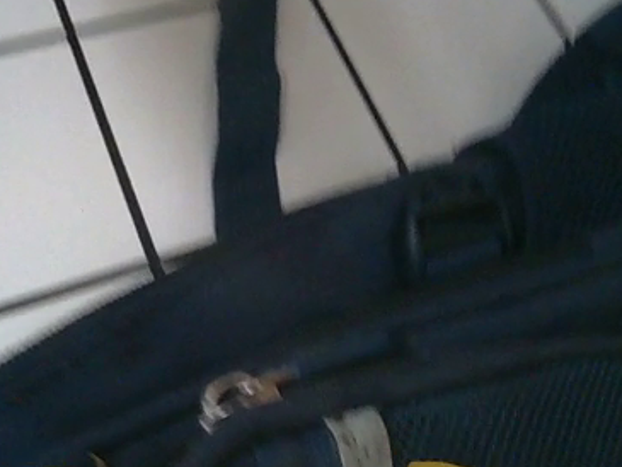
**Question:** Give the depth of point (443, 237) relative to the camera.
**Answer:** 0.185 m.

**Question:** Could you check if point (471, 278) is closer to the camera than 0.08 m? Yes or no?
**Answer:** No.

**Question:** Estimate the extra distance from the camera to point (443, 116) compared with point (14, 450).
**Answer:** 0.133 m.

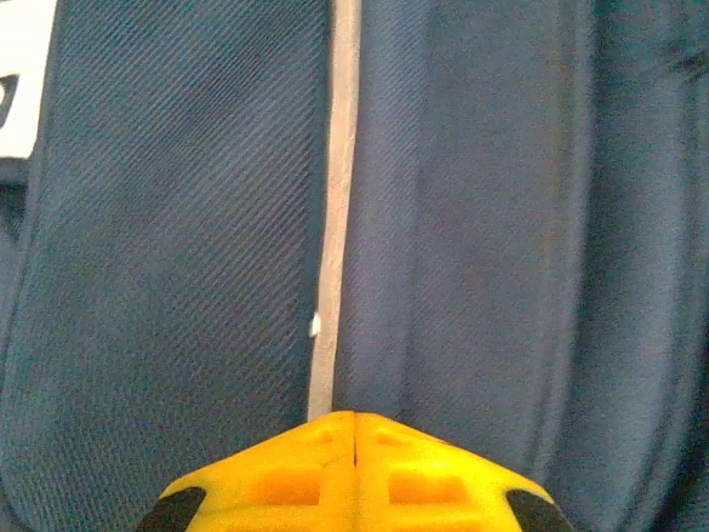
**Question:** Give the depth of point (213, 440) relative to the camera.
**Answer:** 0.115 m.

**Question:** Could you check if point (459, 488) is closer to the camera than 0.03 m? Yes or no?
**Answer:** No.

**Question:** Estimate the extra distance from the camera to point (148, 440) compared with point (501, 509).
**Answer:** 0.056 m.

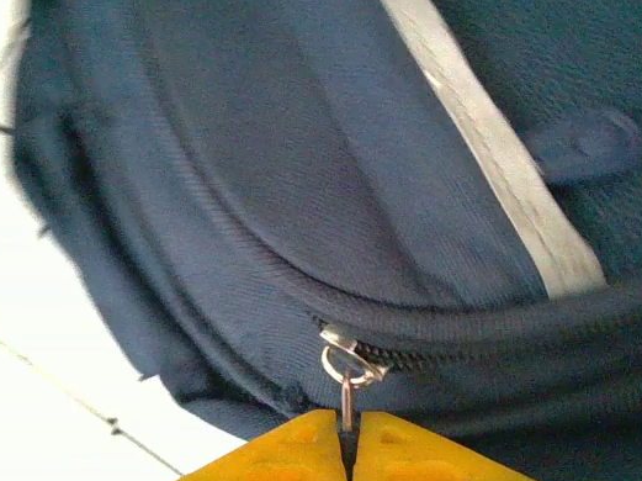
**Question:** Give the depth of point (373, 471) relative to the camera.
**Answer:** 0.067 m.

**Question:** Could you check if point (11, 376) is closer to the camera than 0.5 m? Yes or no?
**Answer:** Yes.

